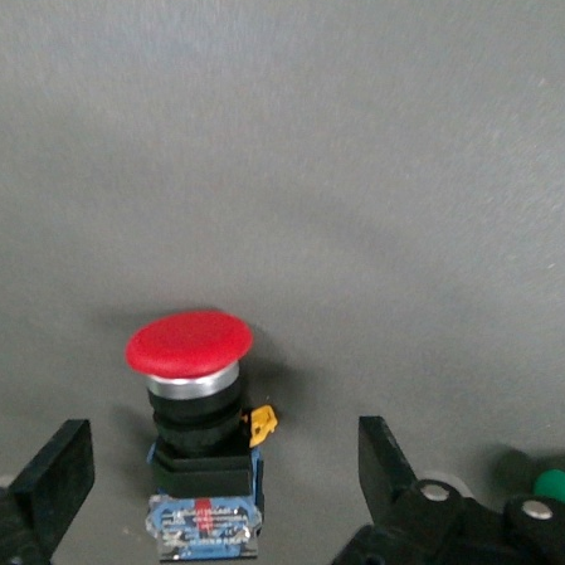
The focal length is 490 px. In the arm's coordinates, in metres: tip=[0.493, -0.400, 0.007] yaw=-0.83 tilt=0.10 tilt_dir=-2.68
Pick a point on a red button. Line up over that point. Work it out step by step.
Red button: pixel (193, 427)
Where the gripper would land: (227, 452)
Gap right in the picture ≈ -0.007 m
Gap up in the picture ≈ 0.021 m
Picture right, in the arm's axes = (cos(yaw), sin(yaw)) = (cos(-0.83), sin(-0.83)) = (0.675, -0.738)
Picture up, in the arm's axes = (-sin(yaw), cos(yaw)) = (0.738, 0.675)
Move = gap right × picture right + gap up × picture up = -0.007 × (0.675, -0.738) + 0.021 × (0.738, 0.675) = (0.011, 0.019) m
Target = tip + move = (0.493, -0.400) + (0.011, 0.019) = (0.504, -0.381) m
Distance to move = √(0.011² + 0.019²) = 0.022 m
Lined up already (within 0.02 m)? 0.022 ≥ 0.02, so no
